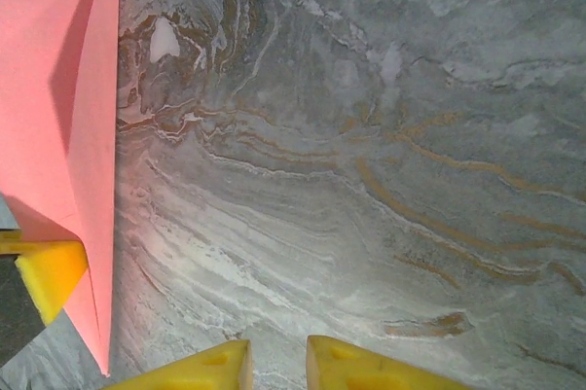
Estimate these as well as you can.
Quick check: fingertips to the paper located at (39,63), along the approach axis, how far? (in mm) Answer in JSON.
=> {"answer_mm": 121}
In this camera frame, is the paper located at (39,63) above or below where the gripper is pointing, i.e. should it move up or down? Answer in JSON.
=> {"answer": "up"}
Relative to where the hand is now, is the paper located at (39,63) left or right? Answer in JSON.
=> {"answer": "left"}
